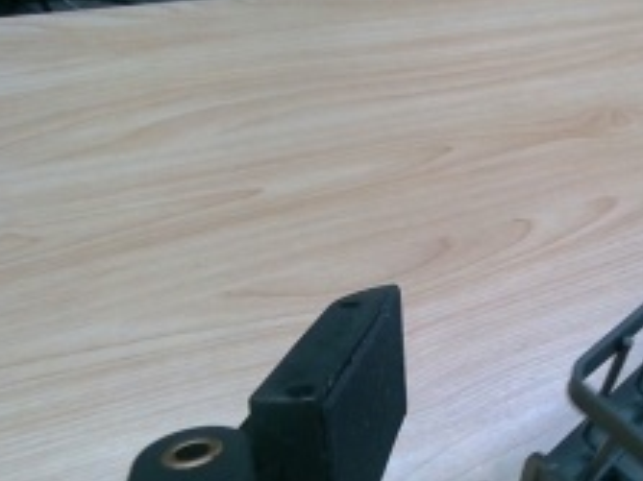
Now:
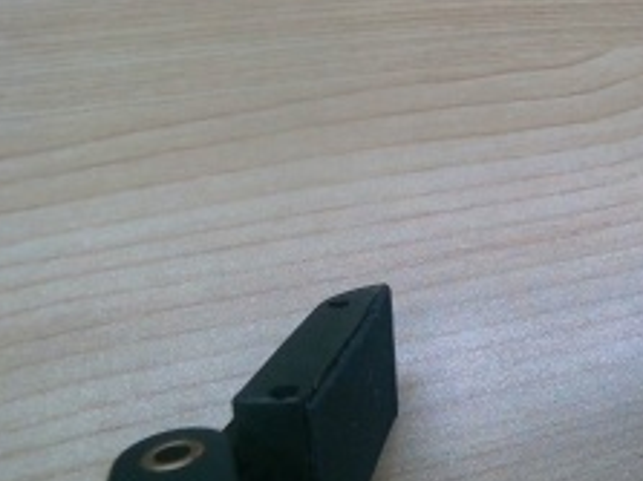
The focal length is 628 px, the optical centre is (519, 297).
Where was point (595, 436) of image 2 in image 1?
out of view
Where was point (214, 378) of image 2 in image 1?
out of view
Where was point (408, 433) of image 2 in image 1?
out of view
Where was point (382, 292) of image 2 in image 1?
on the gripper
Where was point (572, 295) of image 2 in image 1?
out of view
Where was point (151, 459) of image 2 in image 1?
on the gripper
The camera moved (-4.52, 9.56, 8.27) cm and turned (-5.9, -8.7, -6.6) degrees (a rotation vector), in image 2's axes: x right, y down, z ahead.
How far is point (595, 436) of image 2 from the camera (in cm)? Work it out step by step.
Same point in image 1: out of view, so can't triangulate
Depth by eye ≈ 11.2 cm
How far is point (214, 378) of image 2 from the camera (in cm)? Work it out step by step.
Same point in image 1: out of view, so can't triangulate
Depth by eye ≈ 11.2 cm
